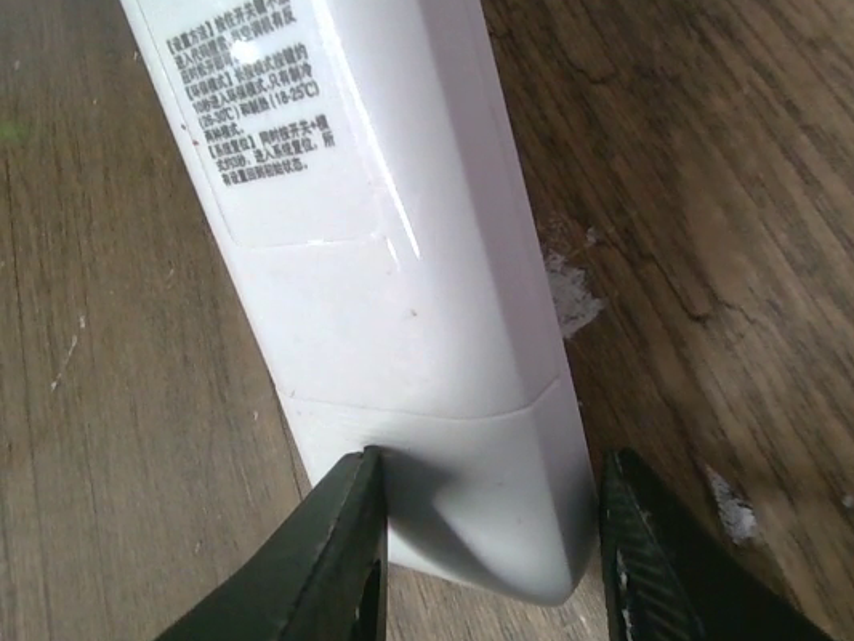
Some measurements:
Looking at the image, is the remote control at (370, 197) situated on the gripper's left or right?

left

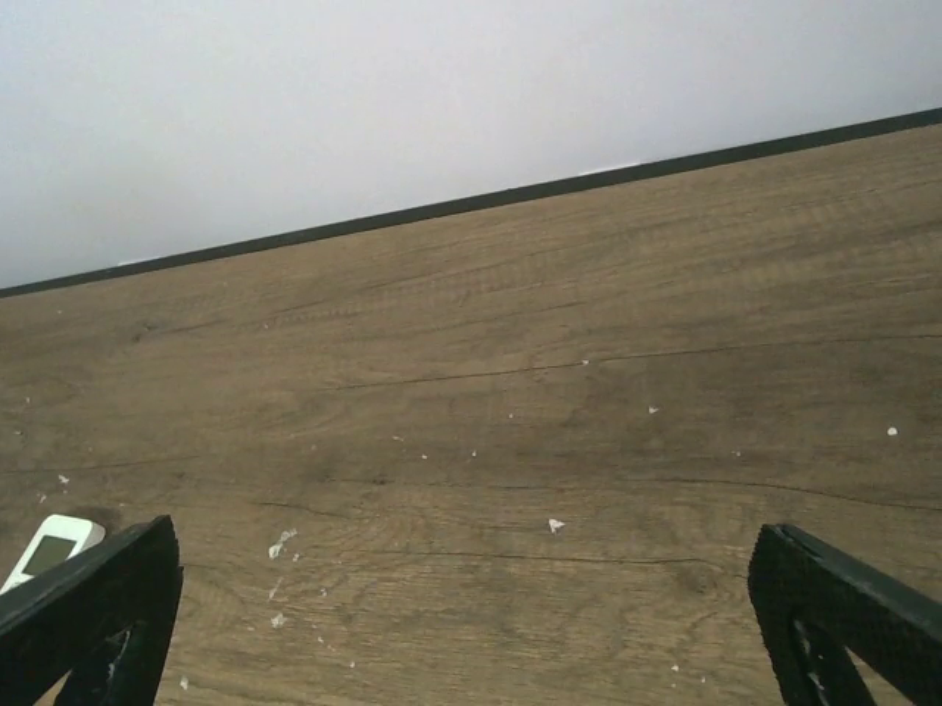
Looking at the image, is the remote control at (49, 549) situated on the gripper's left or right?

left

